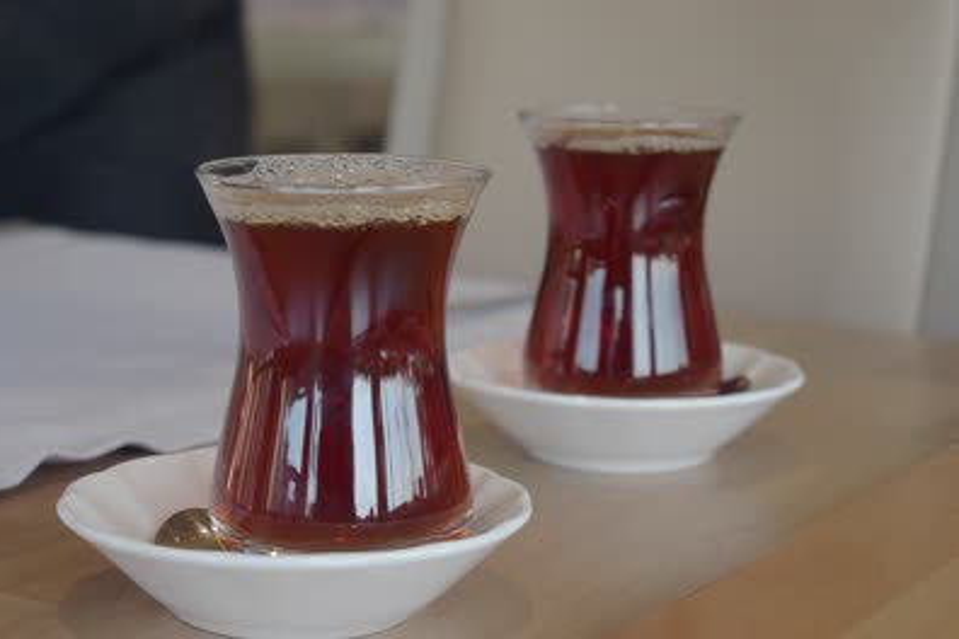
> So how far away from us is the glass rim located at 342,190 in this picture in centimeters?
62.6
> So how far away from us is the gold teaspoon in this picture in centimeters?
66.1
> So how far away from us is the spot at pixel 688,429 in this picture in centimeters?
77.0
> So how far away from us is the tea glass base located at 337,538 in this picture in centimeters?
63.5
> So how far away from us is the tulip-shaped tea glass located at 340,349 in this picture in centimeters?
64.2
